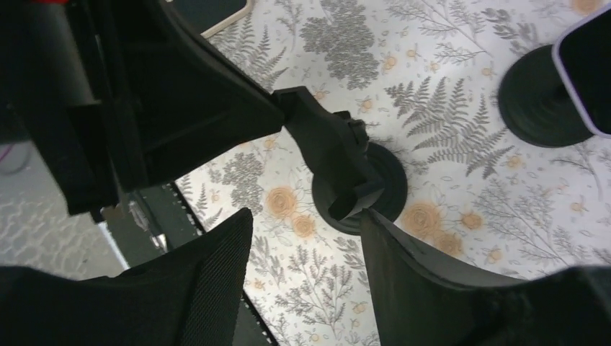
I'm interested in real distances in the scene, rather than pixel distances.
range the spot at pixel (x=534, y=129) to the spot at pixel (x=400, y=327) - 14 inches
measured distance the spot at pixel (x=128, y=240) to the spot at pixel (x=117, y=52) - 17 inches
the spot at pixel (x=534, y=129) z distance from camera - 13 inches
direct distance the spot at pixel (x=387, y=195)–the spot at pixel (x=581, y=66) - 8 inches
